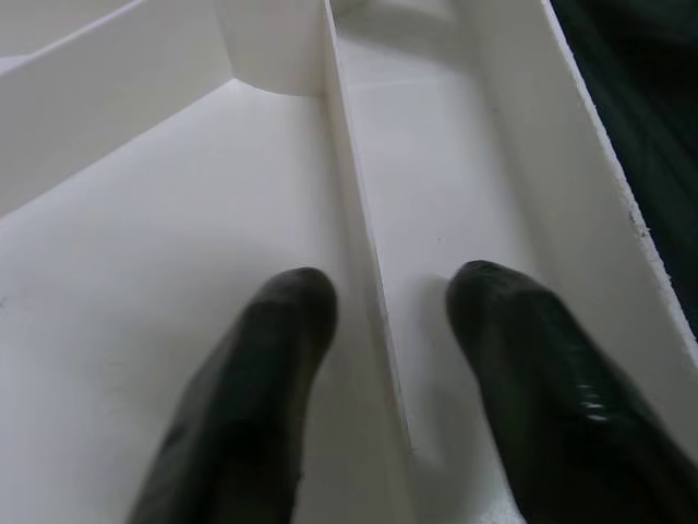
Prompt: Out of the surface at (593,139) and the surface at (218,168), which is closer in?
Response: the surface at (593,139)

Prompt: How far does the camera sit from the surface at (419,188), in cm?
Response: 13.3 cm

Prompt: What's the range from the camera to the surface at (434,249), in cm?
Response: 12.2 cm

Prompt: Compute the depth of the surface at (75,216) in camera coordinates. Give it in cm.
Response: 13.2 cm

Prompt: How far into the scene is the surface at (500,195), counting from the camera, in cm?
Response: 13.3 cm

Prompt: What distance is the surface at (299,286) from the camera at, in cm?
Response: 8.5 cm

